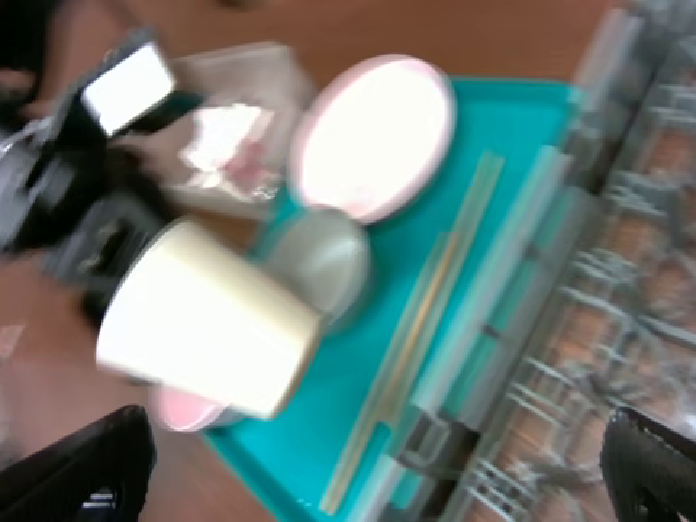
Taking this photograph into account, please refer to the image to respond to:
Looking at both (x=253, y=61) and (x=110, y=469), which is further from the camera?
(x=253, y=61)

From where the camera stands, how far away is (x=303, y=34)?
693 mm

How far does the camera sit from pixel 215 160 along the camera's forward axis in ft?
2.12

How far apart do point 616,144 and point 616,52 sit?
64 mm

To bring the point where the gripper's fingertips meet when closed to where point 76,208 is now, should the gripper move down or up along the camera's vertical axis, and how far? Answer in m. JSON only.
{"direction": "up", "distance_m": 0.060}

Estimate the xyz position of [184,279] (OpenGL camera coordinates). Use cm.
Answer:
(-7.6, -0.8, -22.5)

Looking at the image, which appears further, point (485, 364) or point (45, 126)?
point (485, 364)

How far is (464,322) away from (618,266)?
12.8 cm

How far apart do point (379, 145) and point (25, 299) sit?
0.76 meters

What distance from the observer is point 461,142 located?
0.43 m

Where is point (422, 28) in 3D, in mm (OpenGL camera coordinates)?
(86, 266, -531)

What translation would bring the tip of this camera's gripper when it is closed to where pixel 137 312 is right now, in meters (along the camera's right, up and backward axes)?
(-0.101, 0.011, -0.125)

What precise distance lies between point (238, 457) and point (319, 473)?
0.307 ft

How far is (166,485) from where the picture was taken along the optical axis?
0.48 meters

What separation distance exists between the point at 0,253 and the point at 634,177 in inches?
14.47

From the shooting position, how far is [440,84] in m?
0.45

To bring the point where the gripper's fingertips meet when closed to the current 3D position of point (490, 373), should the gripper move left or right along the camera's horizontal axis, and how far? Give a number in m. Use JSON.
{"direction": "right", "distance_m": 0.076}

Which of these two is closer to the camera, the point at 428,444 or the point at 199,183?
the point at 428,444

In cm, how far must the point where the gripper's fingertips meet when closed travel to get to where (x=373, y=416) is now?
28.5

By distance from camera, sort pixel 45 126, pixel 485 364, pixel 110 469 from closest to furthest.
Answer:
pixel 110 469
pixel 45 126
pixel 485 364

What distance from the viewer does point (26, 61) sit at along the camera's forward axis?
256 millimetres

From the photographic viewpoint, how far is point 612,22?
0.38 m

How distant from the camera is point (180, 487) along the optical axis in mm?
467

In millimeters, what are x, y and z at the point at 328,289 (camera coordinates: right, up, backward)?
(-18, -26, -443)

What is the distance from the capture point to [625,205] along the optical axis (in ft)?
0.99

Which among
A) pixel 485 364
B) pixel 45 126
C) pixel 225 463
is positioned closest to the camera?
pixel 45 126

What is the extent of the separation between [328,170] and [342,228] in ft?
0.35
